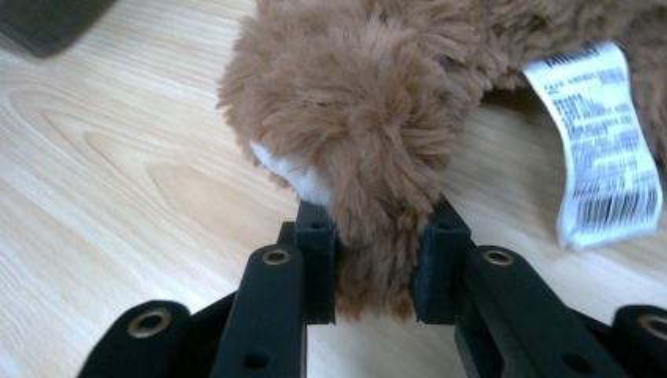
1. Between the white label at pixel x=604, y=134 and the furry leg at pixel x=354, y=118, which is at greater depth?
The white label.
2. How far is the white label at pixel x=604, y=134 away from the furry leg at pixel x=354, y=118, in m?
Approximately 0.092 m.
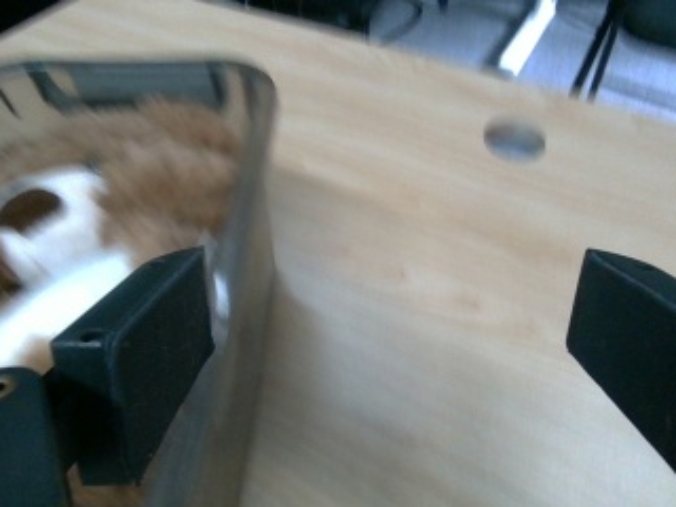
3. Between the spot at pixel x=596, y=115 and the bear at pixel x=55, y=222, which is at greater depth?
The spot at pixel x=596, y=115.
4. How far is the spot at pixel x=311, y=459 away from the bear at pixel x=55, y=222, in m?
Approximately 0.160 m.
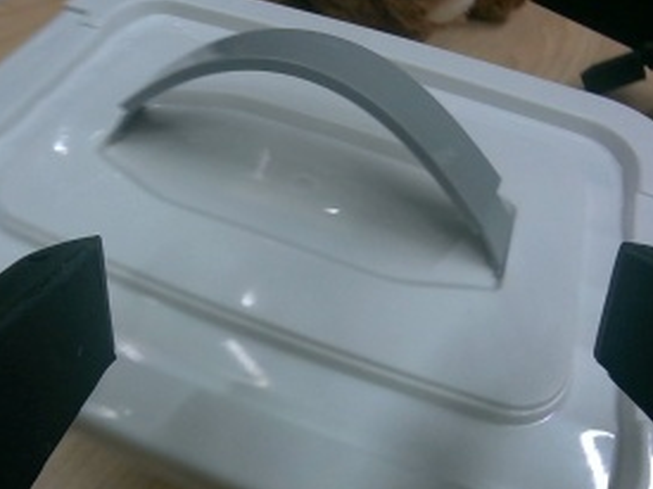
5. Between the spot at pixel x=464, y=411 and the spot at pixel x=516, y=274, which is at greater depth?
The spot at pixel x=516, y=274.
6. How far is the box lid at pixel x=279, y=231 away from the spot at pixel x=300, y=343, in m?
Approximately 0.036 m.
